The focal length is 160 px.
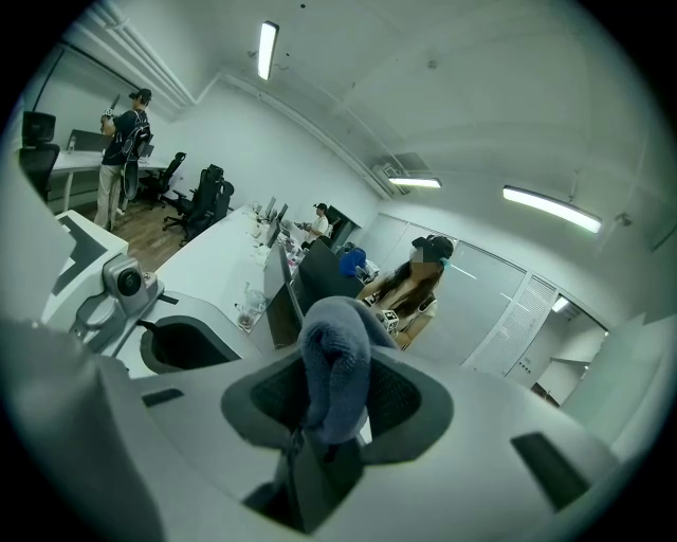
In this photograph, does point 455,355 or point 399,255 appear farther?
point 399,255

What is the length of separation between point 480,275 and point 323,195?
137.61 inches

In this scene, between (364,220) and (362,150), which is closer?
(362,150)

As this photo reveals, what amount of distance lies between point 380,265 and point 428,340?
6.054ft

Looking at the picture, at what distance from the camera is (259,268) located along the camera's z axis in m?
1.171

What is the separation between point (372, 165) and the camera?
11.604 ft

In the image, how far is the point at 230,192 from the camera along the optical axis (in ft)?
5.024

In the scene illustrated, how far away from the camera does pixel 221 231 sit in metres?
1.290

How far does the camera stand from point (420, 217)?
120.25 inches

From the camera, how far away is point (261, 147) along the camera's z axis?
2.661 meters

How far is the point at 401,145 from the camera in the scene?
259.2 centimetres

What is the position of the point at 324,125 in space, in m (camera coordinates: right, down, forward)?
(-0.283, -3.074, 2.759)

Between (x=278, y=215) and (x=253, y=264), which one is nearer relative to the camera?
(x=253, y=264)

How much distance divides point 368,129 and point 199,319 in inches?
123.86

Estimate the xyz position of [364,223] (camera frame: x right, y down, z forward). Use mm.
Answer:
(753, -1230, 4325)

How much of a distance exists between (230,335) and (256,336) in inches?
5.48

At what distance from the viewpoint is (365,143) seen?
10.482ft

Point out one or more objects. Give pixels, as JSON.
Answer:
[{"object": "cloth", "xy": [336, 364]}]
